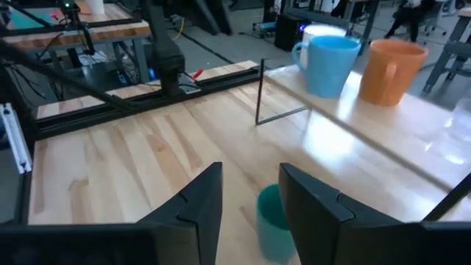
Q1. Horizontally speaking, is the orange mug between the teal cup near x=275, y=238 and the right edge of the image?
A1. Yes.

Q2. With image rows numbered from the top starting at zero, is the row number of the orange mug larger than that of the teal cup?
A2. No.

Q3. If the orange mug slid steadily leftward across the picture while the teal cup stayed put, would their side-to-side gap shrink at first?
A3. Yes.

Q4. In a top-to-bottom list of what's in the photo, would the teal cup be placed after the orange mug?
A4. Yes.

